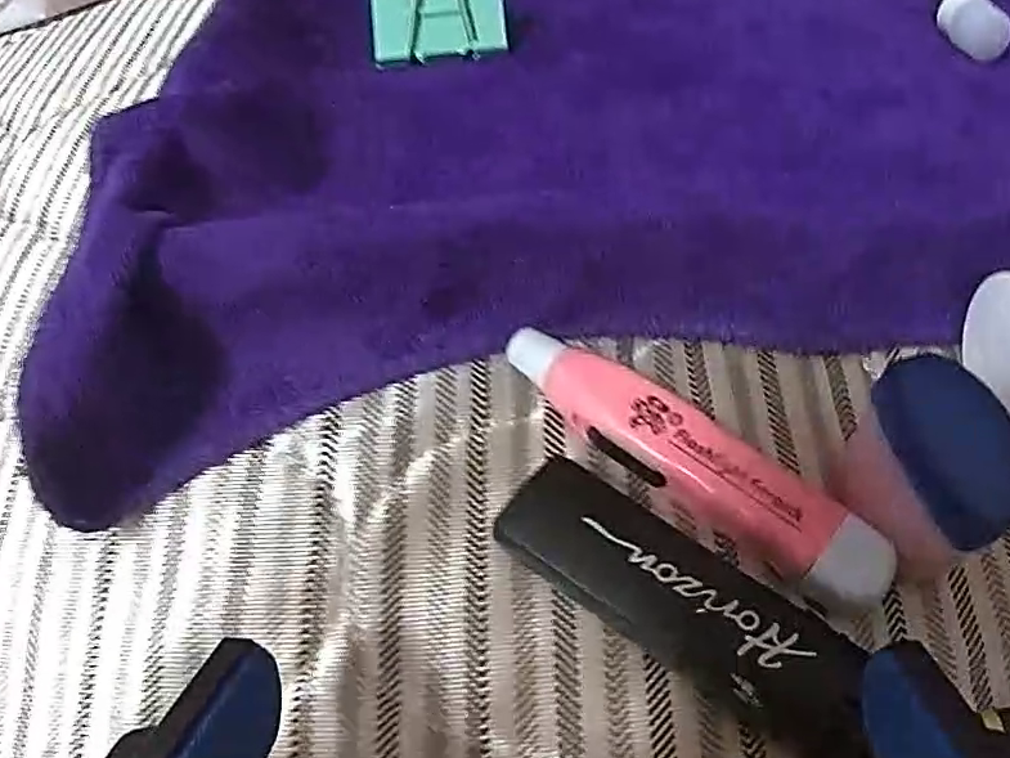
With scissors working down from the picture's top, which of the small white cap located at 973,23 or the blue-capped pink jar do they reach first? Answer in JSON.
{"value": "the small white cap"}
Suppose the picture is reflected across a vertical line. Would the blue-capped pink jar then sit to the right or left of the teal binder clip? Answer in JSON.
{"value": "left"}
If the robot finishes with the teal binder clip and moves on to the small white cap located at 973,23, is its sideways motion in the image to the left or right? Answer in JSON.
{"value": "right"}
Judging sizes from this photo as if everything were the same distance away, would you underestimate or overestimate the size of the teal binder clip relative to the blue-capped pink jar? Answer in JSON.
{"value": "underestimate"}
